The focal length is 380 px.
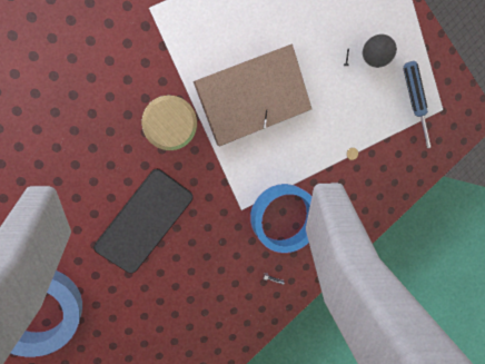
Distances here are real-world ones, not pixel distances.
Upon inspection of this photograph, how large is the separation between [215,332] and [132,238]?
0.643 ft

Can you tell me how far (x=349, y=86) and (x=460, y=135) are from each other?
0.661ft

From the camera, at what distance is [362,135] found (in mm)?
554

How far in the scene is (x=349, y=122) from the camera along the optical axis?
0.55 meters

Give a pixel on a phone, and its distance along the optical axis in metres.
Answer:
(143, 220), 0.497 metres

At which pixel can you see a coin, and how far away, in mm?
[352, 153], 554 mm

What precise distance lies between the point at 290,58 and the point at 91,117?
0.869 feet

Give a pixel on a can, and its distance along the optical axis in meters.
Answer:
[169, 122], 0.356 meters

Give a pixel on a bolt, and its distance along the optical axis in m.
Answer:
(272,278), 0.561 m

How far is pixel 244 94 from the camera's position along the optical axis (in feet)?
1.57

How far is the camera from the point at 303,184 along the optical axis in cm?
54.9

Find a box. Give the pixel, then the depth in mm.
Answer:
(253, 94), 482 mm

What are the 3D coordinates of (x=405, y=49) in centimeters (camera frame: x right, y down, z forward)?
(23.0, -18.8, 54.2)

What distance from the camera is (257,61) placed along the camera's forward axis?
0.47 metres

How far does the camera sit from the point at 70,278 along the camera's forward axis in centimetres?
49.8

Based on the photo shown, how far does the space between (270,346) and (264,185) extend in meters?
0.53

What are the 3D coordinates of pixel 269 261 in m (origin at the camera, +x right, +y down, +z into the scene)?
(0.040, 0.117, 0.562)

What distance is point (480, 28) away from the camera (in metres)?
1.24

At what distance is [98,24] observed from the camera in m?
0.44
